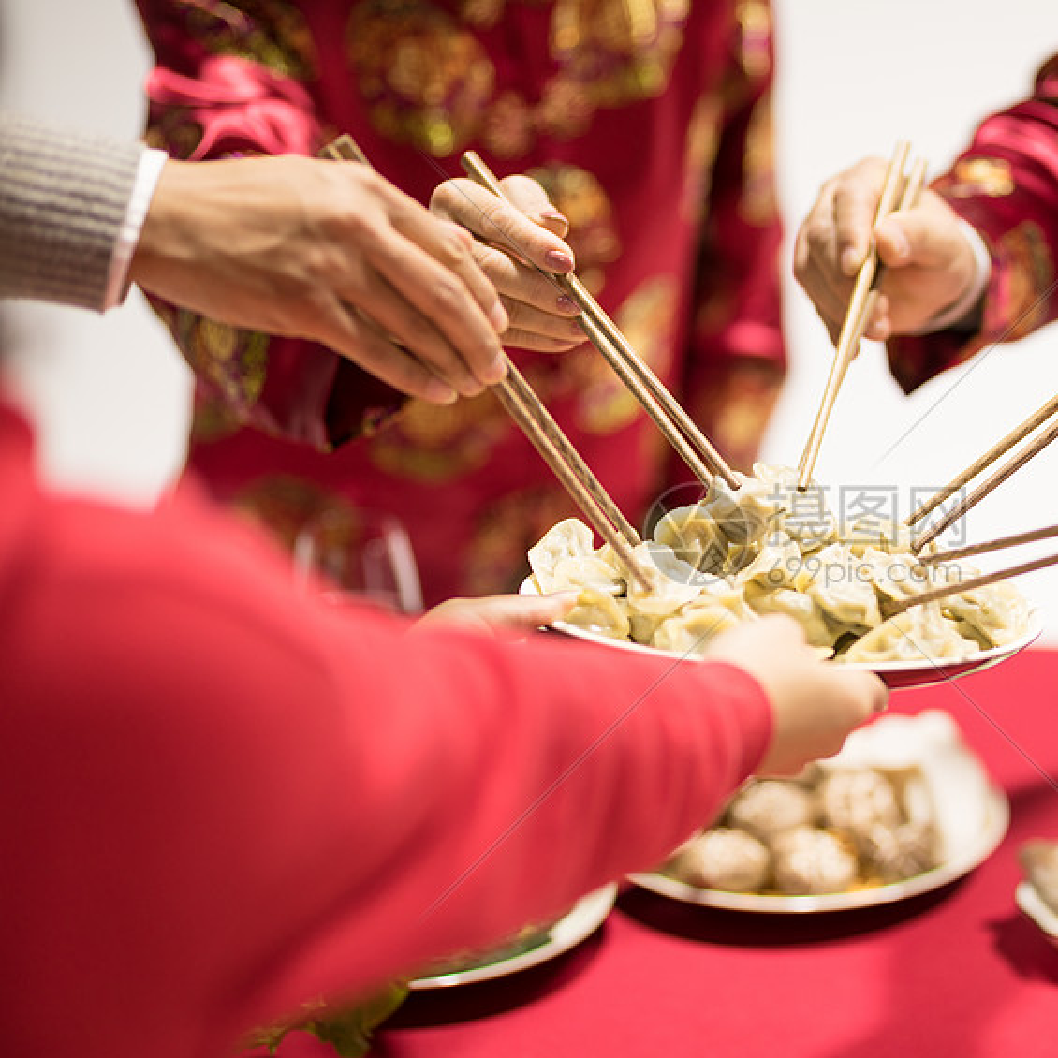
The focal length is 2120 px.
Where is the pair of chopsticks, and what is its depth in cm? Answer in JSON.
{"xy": [543, 435], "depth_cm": 94.0}
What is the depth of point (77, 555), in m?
0.694
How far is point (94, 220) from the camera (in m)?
0.902
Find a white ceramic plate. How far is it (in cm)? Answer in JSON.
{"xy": [884, 671], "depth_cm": 89.1}
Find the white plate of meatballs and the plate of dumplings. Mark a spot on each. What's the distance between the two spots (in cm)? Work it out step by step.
White plate of meatballs: at (845, 826), depth ≈ 116.9 cm
Plate of dumplings: at (783, 577), depth ≈ 96.7 cm
Offset across the image ≈ 14.5 cm
Depth offset = 116.9 - 96.7 = 20.2 cm
Distance = sqrt(offset across the image^2 + depth offset^2) = sqrt(14.5^2 + 20.2^2) = 24.9 cm
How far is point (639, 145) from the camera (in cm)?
154.8
